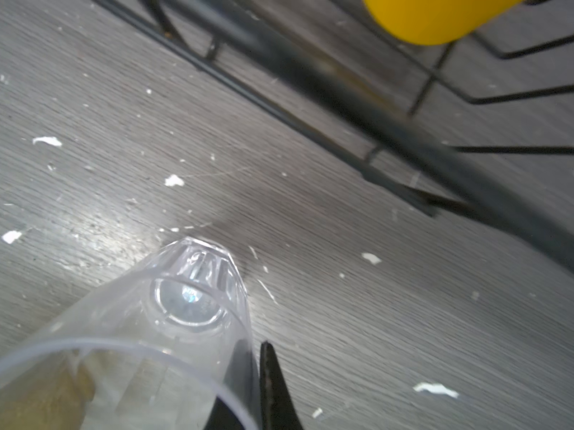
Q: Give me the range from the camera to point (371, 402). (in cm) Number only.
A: 18.8
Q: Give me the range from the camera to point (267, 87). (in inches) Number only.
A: 5.6
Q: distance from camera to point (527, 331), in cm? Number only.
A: 20.1
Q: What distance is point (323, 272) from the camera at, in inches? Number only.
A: 6.5
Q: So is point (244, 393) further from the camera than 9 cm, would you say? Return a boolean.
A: False
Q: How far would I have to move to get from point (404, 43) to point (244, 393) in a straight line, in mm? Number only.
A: 183
